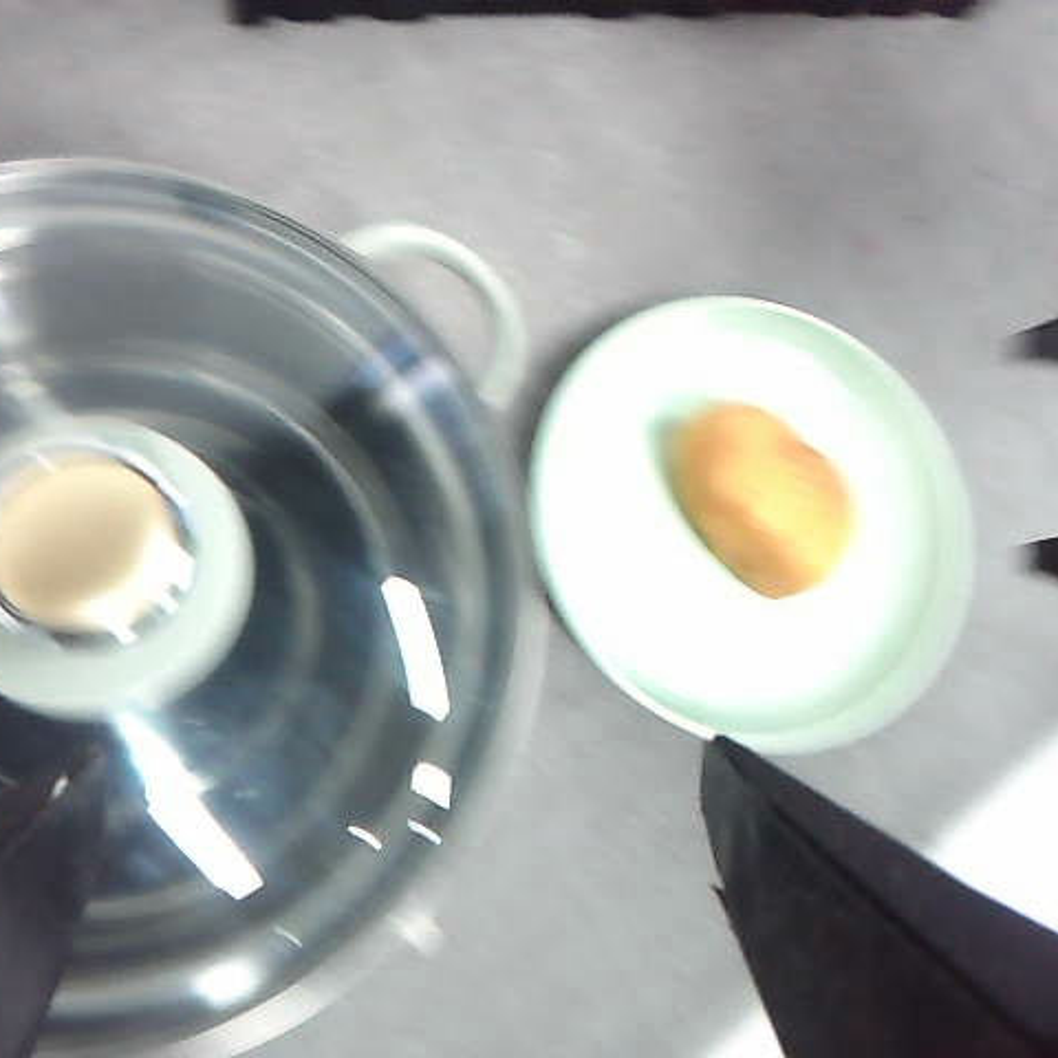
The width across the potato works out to 6.2 centimeters.
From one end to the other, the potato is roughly 9.2 centimeters.
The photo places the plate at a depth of 45.1 centimeters.
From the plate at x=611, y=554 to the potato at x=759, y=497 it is 6.8 centimeters.
